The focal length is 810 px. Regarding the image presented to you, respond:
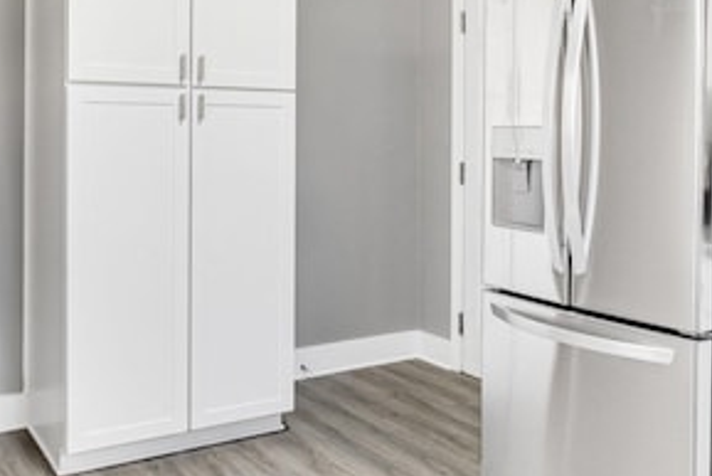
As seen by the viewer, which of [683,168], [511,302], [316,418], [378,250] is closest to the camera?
[683,168]

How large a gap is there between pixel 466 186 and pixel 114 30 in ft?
7.00

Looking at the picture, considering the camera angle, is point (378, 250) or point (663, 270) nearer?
point (663, 270)

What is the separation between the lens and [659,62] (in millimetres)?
2302

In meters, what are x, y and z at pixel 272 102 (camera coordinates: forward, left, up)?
(3.26, 0.35, 0.56)

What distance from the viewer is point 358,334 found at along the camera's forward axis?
14.7 ft

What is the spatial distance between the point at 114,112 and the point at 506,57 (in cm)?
141

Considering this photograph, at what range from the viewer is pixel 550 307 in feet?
8.83

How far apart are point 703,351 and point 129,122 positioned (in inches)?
78.6

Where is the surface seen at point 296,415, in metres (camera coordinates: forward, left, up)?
(3.73, 0.28, -0.78)

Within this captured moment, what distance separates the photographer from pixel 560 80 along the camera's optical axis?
100 inches

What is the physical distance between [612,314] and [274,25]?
1687 millimetres

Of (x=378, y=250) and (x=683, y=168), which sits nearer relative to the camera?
(x=683, y=168)

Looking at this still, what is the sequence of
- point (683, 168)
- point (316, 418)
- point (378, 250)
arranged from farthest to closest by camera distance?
point (378, 250), point (316, 418), point (683, 168)

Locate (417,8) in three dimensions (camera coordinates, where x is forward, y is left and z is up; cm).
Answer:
(447, -34, 129)

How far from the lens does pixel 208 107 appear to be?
3.10 m

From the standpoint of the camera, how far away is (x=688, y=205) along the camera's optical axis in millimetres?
2284

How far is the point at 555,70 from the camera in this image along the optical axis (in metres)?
2.55

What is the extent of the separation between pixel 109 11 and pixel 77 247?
2.85ft

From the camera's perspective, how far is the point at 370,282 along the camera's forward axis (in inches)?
176

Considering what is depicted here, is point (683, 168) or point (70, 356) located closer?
point (683, 168)

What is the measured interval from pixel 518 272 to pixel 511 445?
57 centimetres

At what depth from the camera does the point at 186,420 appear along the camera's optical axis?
3.20 m
